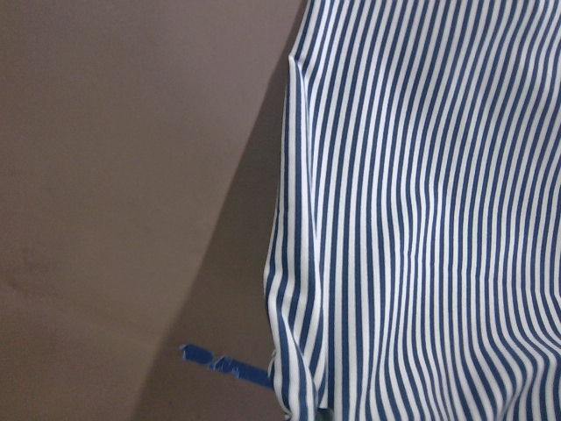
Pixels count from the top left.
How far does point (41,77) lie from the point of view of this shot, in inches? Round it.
9 in
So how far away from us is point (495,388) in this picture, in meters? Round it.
0.27 m
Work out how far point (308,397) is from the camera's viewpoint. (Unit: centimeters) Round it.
20 cm
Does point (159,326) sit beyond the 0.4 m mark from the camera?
no
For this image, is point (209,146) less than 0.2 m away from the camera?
no
